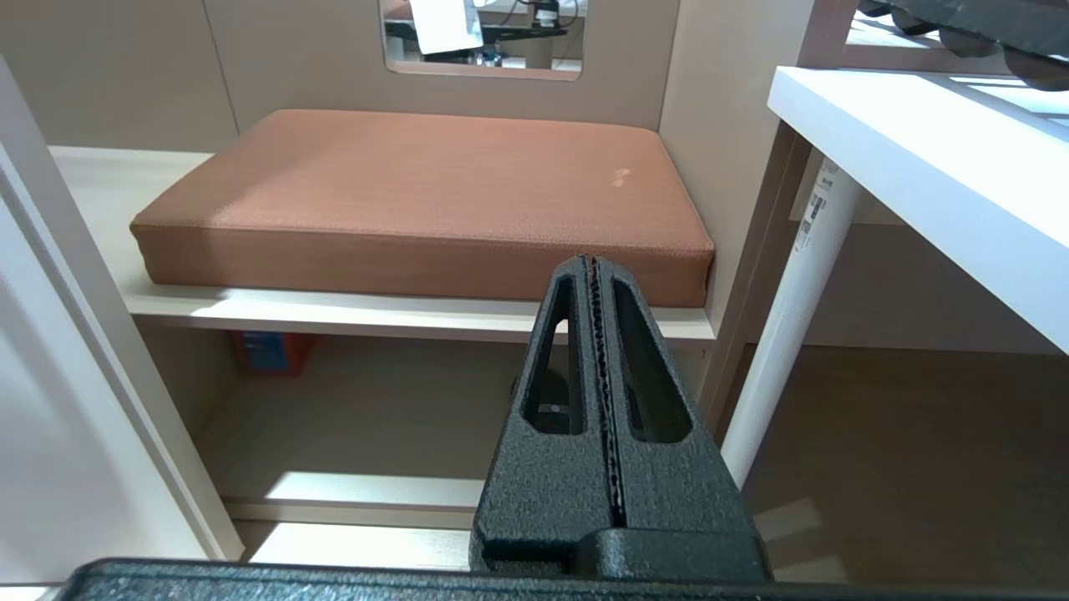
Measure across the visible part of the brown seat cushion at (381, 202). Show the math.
Actual span ≈ 64.1 cm
Edge pixels: (163, 193), (697, 217)
Span in the image = √((697 - 163)² + (217 - 193)²) = 535 px
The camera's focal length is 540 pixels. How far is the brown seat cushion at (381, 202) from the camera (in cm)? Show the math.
Distance = focal length · actual span / span in the image = 540 · 64.1 / 535 = 64.7 cm
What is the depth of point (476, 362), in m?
1.03
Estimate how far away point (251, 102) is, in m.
0.92
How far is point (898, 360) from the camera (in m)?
1.20
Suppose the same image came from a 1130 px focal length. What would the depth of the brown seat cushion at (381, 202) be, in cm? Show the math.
Distance = focal length · actual span / span in the image = 1130 · 64.1 / 535 = 135.4 cm
